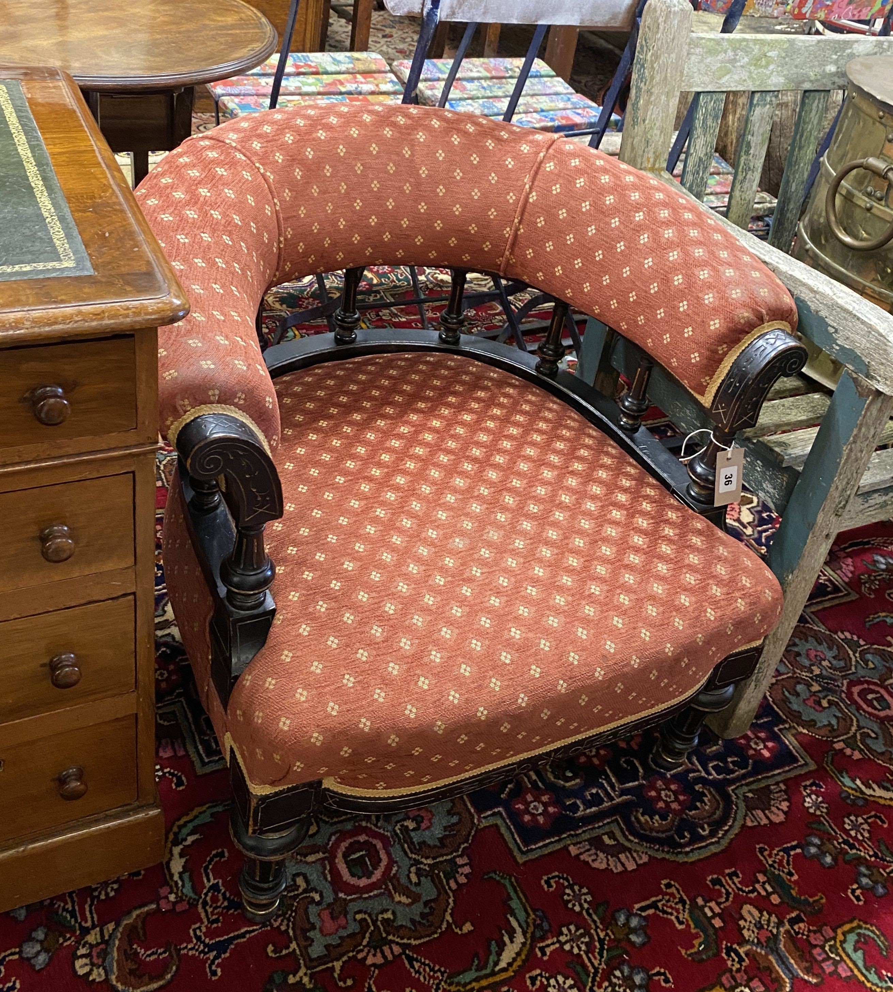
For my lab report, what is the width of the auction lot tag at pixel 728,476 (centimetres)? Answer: 2.5 cm.
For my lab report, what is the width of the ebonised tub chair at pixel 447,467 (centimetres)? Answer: 64.5 cm.
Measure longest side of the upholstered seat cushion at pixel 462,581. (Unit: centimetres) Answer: 54.7 cm.
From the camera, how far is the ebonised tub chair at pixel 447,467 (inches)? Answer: 58.3 in.
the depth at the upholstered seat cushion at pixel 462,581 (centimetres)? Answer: 136.4 cm.
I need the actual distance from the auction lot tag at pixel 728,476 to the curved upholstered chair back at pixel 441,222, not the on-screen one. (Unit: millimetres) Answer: 395 mm.
